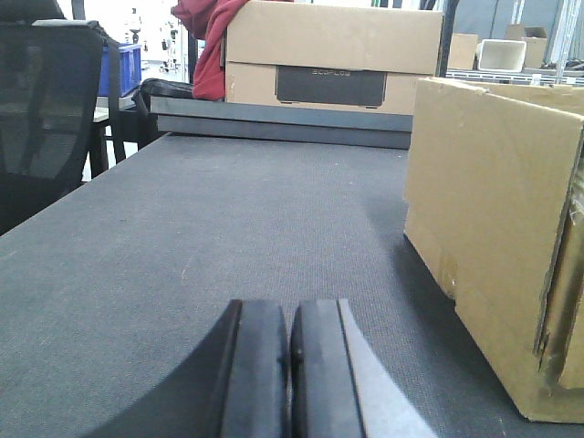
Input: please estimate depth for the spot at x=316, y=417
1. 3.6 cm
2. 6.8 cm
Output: 2.
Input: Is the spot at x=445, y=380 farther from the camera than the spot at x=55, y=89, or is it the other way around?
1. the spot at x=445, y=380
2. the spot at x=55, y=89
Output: 2.
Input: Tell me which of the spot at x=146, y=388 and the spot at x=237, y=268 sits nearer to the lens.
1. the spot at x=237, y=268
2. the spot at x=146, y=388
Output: 2.
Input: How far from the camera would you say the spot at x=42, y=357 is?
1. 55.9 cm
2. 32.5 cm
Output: 2.
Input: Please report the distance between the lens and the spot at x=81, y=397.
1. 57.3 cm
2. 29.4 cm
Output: 2.
